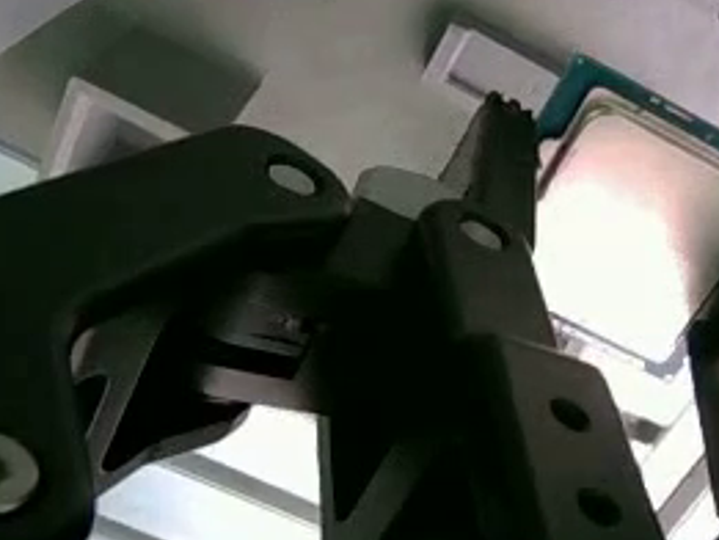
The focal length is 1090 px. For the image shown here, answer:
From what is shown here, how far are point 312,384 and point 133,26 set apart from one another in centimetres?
18.0

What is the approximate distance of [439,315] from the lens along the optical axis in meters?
0.10

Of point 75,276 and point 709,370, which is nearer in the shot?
point 75,276

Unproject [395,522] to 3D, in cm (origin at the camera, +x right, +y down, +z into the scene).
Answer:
(0.3, 2.2, 9.6)

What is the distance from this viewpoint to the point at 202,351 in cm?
11.0

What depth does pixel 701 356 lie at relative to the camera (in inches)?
6.03

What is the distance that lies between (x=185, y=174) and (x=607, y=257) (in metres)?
0.07

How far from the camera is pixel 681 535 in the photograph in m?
0.33

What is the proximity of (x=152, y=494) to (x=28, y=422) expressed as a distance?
11.64 inches

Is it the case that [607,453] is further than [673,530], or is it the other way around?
[673,530]

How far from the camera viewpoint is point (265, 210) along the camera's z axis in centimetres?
10.6

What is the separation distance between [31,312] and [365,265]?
3.8cm

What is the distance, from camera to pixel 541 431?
0.08 m

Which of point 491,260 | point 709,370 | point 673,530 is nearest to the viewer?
point 491,260

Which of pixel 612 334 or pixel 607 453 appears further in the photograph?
pixel 612 334

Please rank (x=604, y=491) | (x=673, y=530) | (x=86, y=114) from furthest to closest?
1. (x=673, y=530)
2. (x=86, y=114)
3. (x=604, y=491)

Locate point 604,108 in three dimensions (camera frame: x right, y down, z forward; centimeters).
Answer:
(3.1, -2.1, 13.8)

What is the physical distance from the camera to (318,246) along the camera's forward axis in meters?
0.11

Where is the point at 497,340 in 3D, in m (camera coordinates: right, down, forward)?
(0.012, 0.006, 0.092)

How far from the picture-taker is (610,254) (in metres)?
0.15

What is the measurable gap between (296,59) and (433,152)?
4.0cm

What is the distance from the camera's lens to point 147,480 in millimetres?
358
